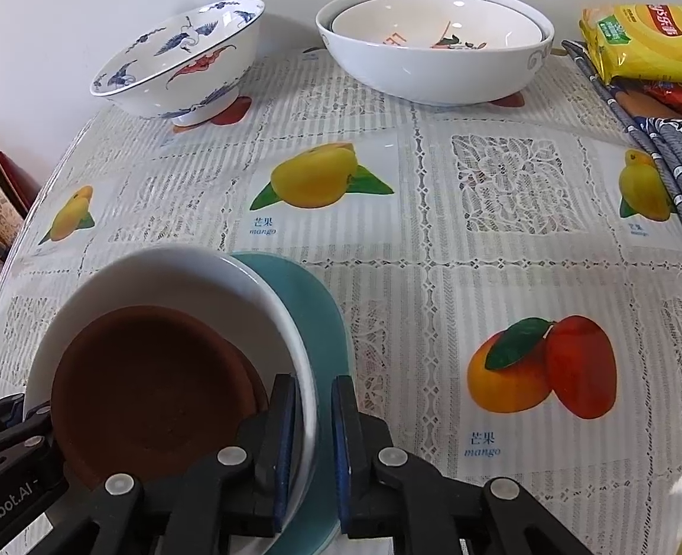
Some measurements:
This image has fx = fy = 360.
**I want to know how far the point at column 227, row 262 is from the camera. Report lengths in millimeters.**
The camera is 118 millimeters from the point at column 227, row 262.

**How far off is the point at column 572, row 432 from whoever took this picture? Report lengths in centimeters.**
About 13.4 centimeters.

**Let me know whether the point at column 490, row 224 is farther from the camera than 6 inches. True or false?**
true

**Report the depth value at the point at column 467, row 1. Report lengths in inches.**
The point at column 467, row 1 sits about 10.5 inches away.

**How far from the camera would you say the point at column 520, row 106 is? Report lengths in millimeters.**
It's 253 millimeters away.

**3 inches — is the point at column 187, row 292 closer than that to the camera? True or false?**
false

